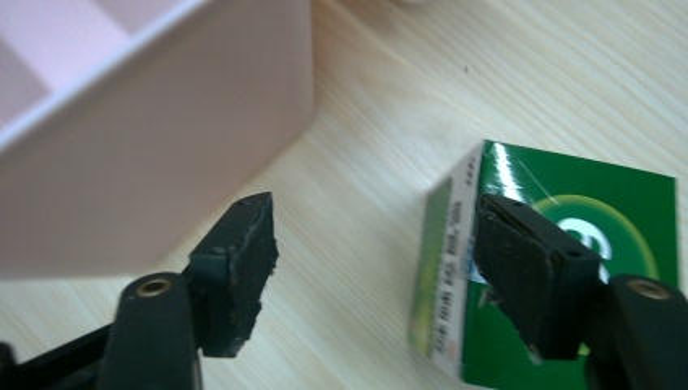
<question>How far are point <245, 26> and the green carton at <632, 228> from each other?</question>
<answer>~0.148 meters</answer>
<question>How far are point <163, 109> and point <632, 228> from each other?</question>
<answer>~0.162 meters</answer>
<question>How far are point <356, 160> and point <443, 62> from each other?</question>
<answer>~0.088 meters</answer>
<question>How far are point <649, 275> and point <458, 117> from each other?</question>
<answer>~0.127 meters</answer>
<question>From this vantage point, how far off is the green carton at <632, 228>?</question>
<answer>~0.126 meters</answer>
<question>Please verify whether the lens is less than 0.3 meters from point <632, 228>. Return a boolean.</question>
<answer>True</answer>
<question>What's the depth to point <443, 62>?</question>
<answer>~0.227 meters</answer>
